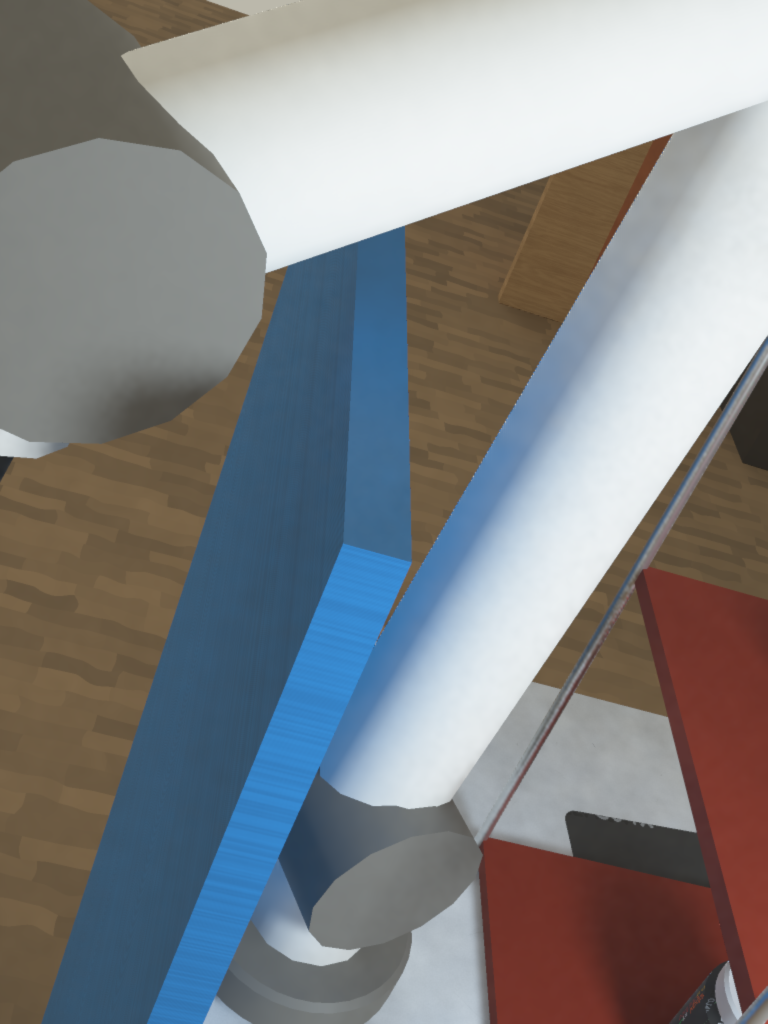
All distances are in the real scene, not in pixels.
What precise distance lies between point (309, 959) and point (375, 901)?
0.282 feet

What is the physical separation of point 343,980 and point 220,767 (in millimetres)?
323

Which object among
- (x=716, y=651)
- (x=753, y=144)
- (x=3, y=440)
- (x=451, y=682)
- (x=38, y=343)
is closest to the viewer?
(x=38, y=343)

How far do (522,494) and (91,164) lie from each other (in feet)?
0.953

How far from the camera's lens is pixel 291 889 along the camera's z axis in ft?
2.305

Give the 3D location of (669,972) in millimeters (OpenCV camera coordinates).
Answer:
(192, 309, 869)

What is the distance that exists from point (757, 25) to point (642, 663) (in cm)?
210.0

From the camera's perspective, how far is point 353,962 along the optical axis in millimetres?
765

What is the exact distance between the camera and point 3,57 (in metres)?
0.375

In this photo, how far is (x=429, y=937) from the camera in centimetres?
84.1

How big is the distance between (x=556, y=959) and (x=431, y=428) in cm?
208.8

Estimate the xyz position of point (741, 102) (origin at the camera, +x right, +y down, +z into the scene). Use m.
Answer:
(0.127, -0.146, 0.462)

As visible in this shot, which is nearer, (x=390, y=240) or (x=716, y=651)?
(x=390, y=240)

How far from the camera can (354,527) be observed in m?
0.363

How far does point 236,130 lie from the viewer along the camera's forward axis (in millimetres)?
385

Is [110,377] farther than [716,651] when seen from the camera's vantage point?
No

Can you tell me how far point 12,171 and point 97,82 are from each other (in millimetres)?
50

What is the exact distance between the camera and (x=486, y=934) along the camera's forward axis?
0.851 meters

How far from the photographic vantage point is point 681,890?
93.3cm

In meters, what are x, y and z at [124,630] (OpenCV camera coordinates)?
(-0.412, 0.188, 2.059)

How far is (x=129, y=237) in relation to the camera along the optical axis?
0.363 metres

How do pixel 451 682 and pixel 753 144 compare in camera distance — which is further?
pixel 451 682

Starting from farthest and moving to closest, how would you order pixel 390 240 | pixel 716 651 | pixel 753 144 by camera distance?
pixel 716 651 → pixel 390 240 → pixel 753 144
